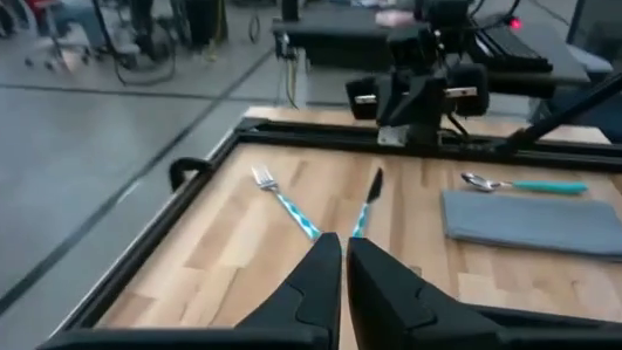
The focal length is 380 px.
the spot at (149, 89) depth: 141.1 inches
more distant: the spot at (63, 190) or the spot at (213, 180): the spot at (63, 190)
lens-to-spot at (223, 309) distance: 19.6 inches
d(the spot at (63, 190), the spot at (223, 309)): 90.5 inches
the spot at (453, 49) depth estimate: 22.2 inches
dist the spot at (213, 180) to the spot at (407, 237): 15.9 inches
